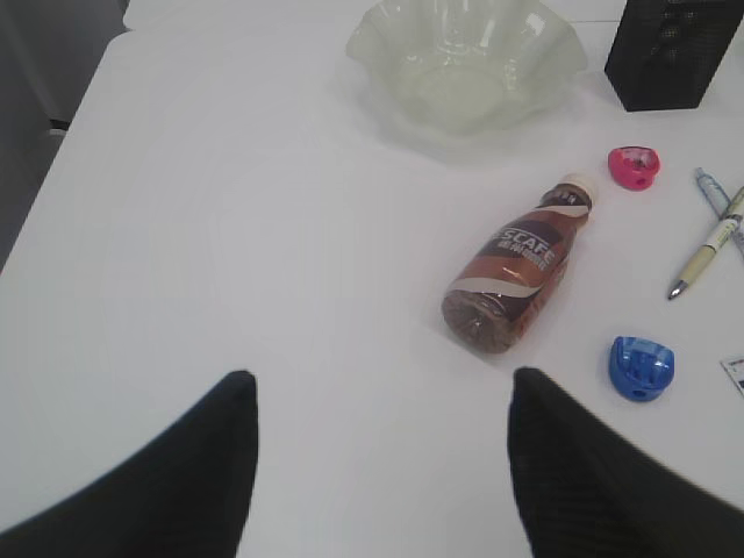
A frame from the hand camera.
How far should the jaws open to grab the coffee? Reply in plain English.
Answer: For the coffee, the width is 54 millimeters.
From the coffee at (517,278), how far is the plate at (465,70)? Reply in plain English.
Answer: The vector from the coffee to the plate has a length of 316 millimeters.
